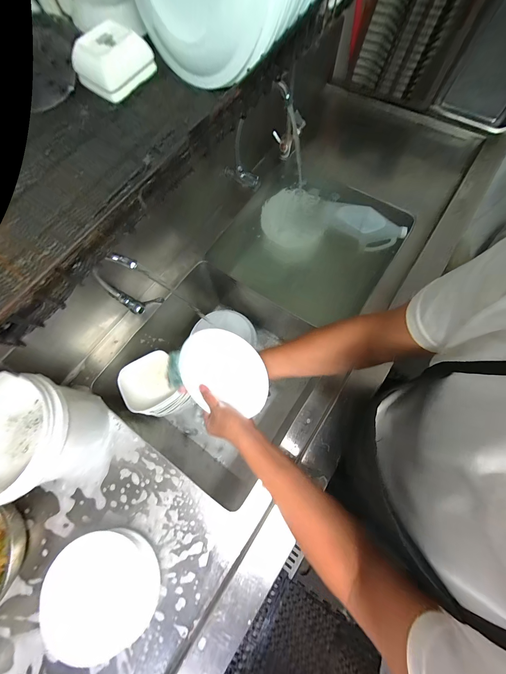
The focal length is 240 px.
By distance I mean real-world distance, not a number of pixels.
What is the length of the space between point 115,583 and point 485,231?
1.786 meters

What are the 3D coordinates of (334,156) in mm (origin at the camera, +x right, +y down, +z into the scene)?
(335, -738, 997)

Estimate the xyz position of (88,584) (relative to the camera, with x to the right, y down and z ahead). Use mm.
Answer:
(-310, 466, 458)

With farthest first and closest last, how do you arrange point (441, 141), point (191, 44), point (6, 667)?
point (441, 141) > point (6, 667) > point (191, 44)

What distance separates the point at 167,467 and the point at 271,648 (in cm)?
123.5

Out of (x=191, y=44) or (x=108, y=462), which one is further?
(x=108, y=462)

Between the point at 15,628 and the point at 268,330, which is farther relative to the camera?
the point at 268,330

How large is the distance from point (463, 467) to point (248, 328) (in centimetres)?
65.3

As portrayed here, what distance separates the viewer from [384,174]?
1.070m

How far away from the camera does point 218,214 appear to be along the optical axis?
0.801m

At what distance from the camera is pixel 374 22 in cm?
66.2

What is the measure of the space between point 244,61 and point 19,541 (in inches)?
35.42

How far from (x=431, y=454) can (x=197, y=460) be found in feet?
2.507

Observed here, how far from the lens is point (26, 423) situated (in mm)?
487

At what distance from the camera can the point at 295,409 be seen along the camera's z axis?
846mm

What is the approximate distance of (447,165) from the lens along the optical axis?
3.068 ft

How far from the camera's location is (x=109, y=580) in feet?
1.546

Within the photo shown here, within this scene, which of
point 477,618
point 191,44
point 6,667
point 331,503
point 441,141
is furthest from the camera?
point 441,141

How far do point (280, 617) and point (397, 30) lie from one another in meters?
2.252

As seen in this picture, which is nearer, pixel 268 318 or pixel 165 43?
pixel 165 43

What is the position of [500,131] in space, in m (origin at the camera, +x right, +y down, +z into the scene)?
(0.763, -0.634, 0.752)

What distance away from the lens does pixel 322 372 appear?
446 millimetres

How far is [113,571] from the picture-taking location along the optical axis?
0.476 m
